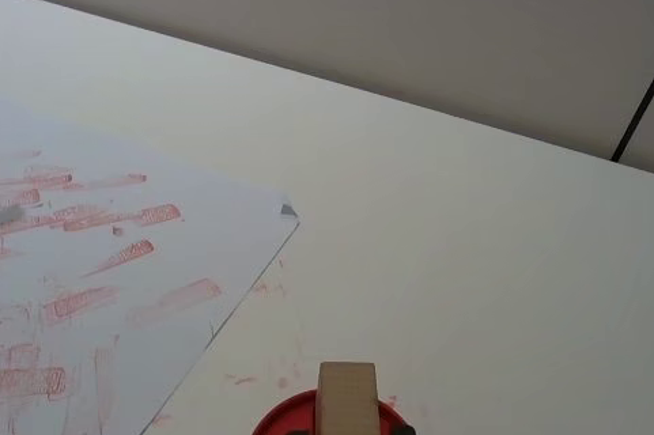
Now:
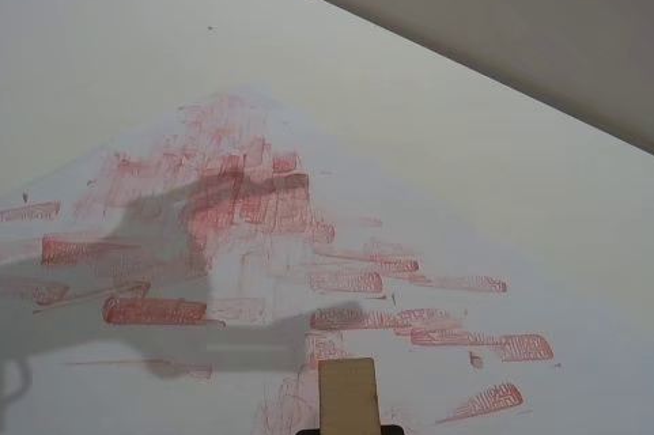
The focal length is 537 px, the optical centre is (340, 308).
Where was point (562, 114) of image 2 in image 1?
[204, 54]
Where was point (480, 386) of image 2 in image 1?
[120, 246]
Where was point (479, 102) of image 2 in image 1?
[132, 55]
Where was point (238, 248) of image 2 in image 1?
out of view
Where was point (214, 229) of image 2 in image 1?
out of view
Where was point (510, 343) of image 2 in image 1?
[146, 214]
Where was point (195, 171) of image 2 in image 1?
out of view
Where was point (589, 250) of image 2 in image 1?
[215, 142]
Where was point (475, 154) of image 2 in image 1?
[125, 92]
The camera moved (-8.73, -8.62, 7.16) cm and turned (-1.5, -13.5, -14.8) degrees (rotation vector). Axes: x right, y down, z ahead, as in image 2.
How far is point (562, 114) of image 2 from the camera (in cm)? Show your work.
Match in image 1: (204, 54)
Lens distortion: small
With the camera's turn undone = (204, 54) rotated by (1.5, 13.5, 14.8) degrees = (401, 31)
Disparity in x = 401 - 562 = -161 px
Pixels from centre = 401 - 340 = 61 px
Depth = (focal length · move right - pixels from centre · move ahead) / disparity = (537 · (-8.73) - 61 · 7.16) / (-161) = (-4688.01 - 436.76) / (-161) = -5124.77 / (-161) = 31.8 cm
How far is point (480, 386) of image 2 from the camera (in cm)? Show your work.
Match in image 1: (120, 246)
Lens distortion: small
With the camera's turn undone = (120, 246) rotated by (1.5, 13.5, 14.8) degrees = (278, 200)
Disparity in x = 278 - 480 = -202 px
Pixels from centre = 278 - 340 = -62 px
Depth = (focal length · move right - pixels from centre · move ahead) / disparity = (537 · (-8.73) - (-62) · 7.16) / (-202) = (-4688.01 - (-443.92)) / (-202) = -4244.09 / (-202) = 21.0 cm
